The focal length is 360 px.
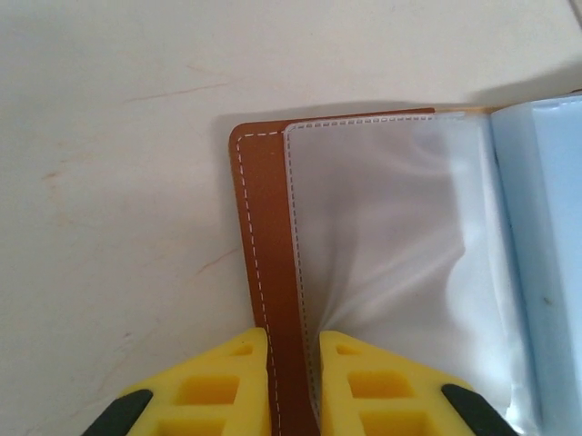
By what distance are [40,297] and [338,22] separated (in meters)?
0.109

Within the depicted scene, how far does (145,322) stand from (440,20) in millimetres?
121

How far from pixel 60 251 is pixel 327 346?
70 millimetres

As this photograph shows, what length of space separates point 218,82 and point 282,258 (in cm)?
5.1

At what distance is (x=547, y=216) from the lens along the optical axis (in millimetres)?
92

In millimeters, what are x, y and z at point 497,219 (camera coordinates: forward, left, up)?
(102, -59, -1)

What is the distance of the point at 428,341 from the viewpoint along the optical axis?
0.098 metres

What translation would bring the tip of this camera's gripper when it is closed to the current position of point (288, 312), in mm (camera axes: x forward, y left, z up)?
(1, 2, 10)

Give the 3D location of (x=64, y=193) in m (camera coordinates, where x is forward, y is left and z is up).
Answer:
(0.089, 0.057, 0.006)

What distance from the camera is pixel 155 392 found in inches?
2.48

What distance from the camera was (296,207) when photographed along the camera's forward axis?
0.312 feet

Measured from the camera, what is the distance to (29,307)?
3.41 inches

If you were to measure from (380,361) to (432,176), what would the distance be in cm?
5.4

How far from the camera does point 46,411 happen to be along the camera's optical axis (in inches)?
3.38

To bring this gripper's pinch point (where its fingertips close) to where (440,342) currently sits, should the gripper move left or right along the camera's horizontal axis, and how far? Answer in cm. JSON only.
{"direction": "right", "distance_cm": 4.0}

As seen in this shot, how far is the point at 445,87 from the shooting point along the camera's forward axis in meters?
0.107

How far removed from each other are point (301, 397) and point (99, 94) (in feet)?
0.312

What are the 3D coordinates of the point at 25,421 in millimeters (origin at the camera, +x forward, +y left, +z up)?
(85, 64, -49)

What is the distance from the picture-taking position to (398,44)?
105 millimetres

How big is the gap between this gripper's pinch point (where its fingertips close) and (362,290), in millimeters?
23

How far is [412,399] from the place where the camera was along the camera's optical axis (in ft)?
0.197

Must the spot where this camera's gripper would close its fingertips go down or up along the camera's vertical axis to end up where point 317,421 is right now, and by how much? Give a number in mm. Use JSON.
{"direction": "down", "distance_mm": 19}
